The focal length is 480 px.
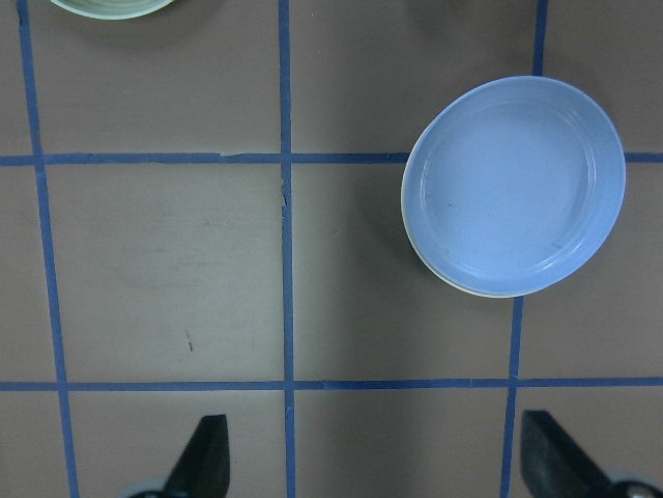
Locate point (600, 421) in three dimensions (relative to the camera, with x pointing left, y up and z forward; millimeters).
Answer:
(-294, -189, 530)

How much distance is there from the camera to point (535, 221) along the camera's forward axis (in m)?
0.482

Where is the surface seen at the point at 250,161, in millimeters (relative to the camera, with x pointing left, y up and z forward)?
(83, 88, 473)

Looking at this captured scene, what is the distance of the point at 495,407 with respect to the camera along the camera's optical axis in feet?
1.721

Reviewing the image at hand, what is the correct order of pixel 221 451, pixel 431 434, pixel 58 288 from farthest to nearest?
pixel 431 434 → pixel 58 288 → pixel 221 451

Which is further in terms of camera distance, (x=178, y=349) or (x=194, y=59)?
(x=178, y=349)

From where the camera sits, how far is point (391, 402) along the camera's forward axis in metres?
0.522

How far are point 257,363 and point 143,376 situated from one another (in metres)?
0.122

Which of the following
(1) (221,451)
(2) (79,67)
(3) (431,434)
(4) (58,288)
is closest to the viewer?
(1) (221,451)

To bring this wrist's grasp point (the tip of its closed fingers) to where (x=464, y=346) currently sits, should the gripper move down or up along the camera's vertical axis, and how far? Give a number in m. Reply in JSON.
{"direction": "down", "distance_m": 0.043}

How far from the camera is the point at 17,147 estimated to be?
464 mm

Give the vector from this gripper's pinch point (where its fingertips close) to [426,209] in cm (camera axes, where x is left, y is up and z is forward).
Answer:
(-7.8, 9.9, 31.4)

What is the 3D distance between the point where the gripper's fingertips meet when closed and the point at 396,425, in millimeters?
394

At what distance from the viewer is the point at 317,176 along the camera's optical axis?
0.477 meters

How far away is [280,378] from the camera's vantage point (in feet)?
1.688

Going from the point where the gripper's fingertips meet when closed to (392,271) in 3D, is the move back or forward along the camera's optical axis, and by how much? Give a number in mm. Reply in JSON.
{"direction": "forward", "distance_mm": 335}

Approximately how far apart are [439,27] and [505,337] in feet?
1.045

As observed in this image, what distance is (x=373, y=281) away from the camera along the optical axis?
497 millimetres

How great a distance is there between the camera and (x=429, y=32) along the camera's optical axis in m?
0.454

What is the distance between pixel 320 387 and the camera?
1.696ft

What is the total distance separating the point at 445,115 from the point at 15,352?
1.639 feet

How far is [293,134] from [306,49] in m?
0.079

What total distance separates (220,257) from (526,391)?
358mm

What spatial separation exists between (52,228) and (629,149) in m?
0.581

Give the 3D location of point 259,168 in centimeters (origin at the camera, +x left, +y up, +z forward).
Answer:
(7.4, 8.1, 47.4)

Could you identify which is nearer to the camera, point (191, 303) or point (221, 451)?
point (221, 451)
